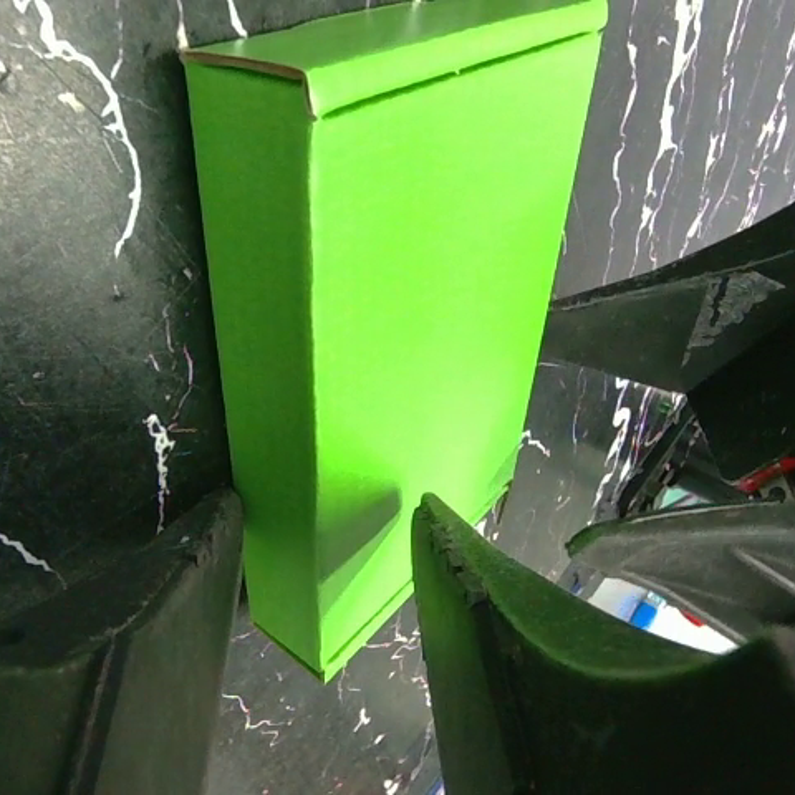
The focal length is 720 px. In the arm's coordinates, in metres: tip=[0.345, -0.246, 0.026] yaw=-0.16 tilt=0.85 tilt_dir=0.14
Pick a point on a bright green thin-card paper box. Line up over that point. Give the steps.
Bright green thin-card paper box: at (388, 116)
Where the gripper would land: (318, 489)
Error right in the picture ~ 0.004 m
Error up in the picture ~ 0.077 m
Picture right, in the arm's axes = (cos(yaw), sin(yaw)) = (cos(-0.16), sin(-0.16)) = (0.987, -0.159)
Picture up, in the arm's axes = (-sin(yaw), cos(yaw)) = (0.159, 0.987)
Move = error right * picture right + error up * picture up = 0.004 * (0.987, -0.159) + 0.077 * (0.159, 0.987) = (0.016, 0.075) m
Goal = tip + move = (0.345, -0.246) + (0.016, 0.075) = (0.361, -0.171) m
Length of the move = sqrt(0.016**2 + 0.075**2) = 0.077 m
Already lined up (within 0.02 m)? 0.077 >= 0.02, so no
